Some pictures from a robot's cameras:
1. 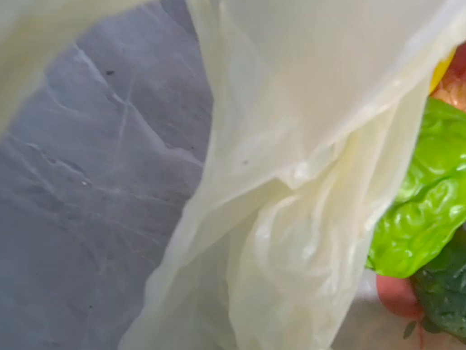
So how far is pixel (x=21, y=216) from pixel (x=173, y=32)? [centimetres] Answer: 10.1
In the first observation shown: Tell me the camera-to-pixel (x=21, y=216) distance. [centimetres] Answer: 12.9
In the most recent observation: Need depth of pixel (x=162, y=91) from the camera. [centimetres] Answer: 15.4
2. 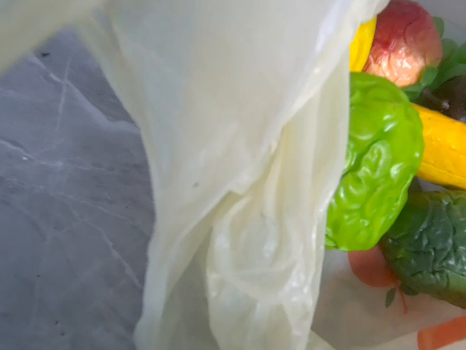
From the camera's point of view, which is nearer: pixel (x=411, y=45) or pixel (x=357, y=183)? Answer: pixel (x=357, y=183)
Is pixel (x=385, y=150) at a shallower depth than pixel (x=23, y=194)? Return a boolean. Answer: true
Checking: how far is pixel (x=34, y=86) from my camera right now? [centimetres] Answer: 15.7
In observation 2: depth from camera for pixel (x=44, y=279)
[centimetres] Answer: 12.8
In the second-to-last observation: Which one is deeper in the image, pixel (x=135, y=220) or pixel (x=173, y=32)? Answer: pixel (x=173, y=32)
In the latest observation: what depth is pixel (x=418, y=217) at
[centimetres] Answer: 12.2
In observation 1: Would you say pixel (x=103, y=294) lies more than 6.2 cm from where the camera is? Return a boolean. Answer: true
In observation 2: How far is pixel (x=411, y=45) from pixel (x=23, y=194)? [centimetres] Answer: 18.5
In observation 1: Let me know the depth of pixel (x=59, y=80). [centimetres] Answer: 14.7
